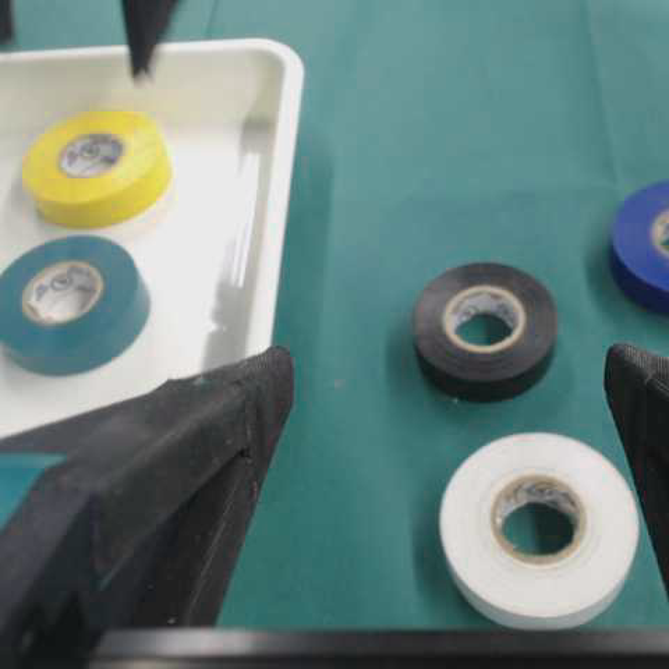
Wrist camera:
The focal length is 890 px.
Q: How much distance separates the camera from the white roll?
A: 0.327 metres
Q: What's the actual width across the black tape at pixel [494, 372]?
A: 0.064 metres
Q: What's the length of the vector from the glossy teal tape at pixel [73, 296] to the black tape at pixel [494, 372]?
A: 0.212 metres
